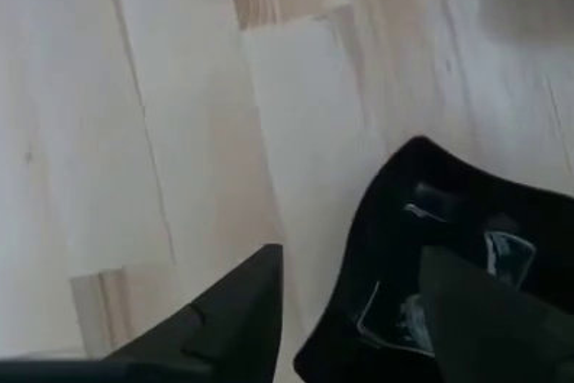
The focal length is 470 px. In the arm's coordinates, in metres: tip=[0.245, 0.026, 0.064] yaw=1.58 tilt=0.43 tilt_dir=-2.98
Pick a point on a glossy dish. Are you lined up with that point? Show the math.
Glossy dish: pixel (571, 257)
Where the gripper would land: (346, 244)
Gap right in the image ≈ 0.068 m
Gap up in the image ≈ -0.002 m
Image right, in the arm's axes = (cos(yaw), sin(yaw)) = (cos(1.58), sin(1.58)) = (-0.009, 1.000)
Image up, in the arm's axes = (-sin(yaw), cos(yaw)) = (-1.000, -0.009)
Move = gap right * image right + gap up * image up = 0.068 * (-0.009, 1.000) + (-0.002) * (-1.000, -0.009) = (0.001, 0.068) m
Goal = tip + move = (0.245, 0.026) + (0.001, 0.068) = (0.246, 0.094) m
Length of the move = sqrt(0.001^2 + 0.068^2) = 0.068 m
Lined up (within 0.02 m)? 0.068 >= 0.02, so no
